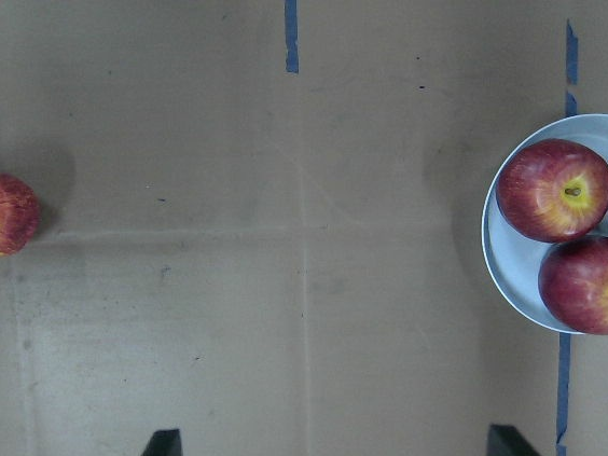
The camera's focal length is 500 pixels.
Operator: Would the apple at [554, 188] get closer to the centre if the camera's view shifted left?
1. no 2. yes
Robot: 1. no
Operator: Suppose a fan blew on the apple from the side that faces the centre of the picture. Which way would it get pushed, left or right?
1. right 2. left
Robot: 1. right
